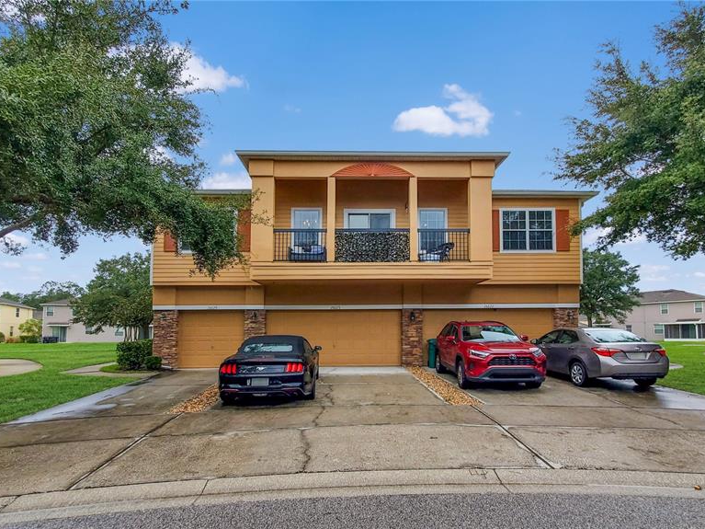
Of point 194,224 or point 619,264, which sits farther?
point 619,264

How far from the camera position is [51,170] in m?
6.32

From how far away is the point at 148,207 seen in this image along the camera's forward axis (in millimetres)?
7584

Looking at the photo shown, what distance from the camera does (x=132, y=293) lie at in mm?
26505

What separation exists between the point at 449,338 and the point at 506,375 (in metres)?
2.45

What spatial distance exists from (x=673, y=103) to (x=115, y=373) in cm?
1767

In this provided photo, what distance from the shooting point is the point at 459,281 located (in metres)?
13.6

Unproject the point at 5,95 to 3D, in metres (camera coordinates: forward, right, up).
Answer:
(5.52, -4.14, 2.02)

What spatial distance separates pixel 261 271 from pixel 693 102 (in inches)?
468

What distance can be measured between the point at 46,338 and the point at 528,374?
2056 inches

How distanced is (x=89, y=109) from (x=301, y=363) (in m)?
5.48

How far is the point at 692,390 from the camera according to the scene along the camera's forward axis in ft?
33.9

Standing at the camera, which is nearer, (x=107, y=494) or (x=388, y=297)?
(x=107, y=494)

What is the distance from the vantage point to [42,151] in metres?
6.16

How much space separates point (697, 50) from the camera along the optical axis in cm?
1243

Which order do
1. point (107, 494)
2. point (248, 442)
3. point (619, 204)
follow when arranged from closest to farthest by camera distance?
point (107, 494) → point (248, 442) → point (619, 204)

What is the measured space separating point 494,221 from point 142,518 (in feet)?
44.8

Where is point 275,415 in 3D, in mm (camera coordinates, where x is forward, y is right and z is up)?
(8012, -1350, -2644)

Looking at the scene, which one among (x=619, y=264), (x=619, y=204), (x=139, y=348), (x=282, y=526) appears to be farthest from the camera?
(x=619, y=264)

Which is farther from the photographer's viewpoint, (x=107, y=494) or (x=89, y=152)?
(x=89, y=152)

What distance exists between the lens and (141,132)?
28.0 ft

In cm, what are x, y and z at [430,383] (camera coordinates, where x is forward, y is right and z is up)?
(1137, 196, -297)

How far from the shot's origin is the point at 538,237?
1542cm
